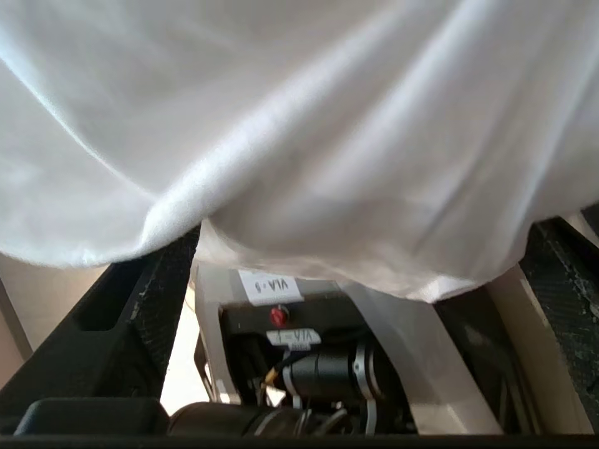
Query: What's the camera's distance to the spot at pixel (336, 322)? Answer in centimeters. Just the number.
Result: 57.8
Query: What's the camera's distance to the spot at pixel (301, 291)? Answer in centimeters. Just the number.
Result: 58.6
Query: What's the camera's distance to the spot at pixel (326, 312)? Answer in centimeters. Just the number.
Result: 57.9
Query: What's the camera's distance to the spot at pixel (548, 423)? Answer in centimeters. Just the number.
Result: 67.6
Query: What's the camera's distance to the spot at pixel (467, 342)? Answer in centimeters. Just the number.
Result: 48.6
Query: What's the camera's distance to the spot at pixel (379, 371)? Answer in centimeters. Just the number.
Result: 60.4
